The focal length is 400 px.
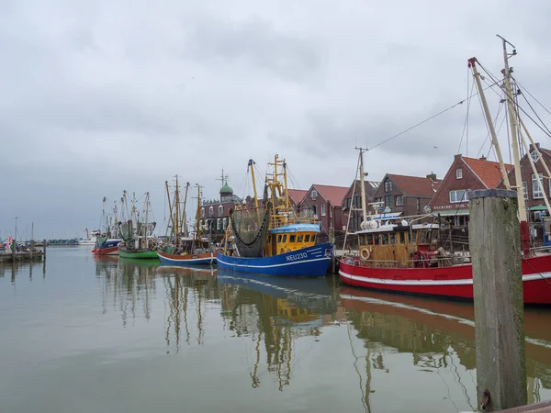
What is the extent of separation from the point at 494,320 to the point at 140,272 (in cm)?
4113

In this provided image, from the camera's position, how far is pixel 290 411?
24.6 ft

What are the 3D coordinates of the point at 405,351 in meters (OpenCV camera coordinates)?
(3.57, 3.97, 11.09)

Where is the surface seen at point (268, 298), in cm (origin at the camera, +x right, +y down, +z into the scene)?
(-37, 497, 2175)

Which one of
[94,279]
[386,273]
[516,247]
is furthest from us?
[94,279]

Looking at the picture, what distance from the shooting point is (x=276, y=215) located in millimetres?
36656

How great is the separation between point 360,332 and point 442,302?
6270 mm

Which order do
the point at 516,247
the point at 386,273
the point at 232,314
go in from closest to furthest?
the point at 516,247 < the point at 232,314 < the point at 386,273

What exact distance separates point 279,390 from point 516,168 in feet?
44.7

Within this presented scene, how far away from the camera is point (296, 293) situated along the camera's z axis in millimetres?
23359

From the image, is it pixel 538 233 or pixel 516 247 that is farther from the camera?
pixel 538 233

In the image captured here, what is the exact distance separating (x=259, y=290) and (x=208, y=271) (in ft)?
55.7

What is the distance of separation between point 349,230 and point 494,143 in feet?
118

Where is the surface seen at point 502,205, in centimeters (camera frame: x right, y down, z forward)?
(282, -2, 502)

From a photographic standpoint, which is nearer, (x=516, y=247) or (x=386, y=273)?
(x=516, y=247)

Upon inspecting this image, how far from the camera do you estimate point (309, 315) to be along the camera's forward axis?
55.0 feet

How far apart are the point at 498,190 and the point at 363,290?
18.6 meters

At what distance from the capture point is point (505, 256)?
493 centimetres

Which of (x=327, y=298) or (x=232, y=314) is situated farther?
(x=327, y=298)

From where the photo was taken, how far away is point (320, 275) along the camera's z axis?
30.0m

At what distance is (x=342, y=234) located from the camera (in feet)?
171

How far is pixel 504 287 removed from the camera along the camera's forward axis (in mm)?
4898

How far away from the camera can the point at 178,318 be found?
54.1ft
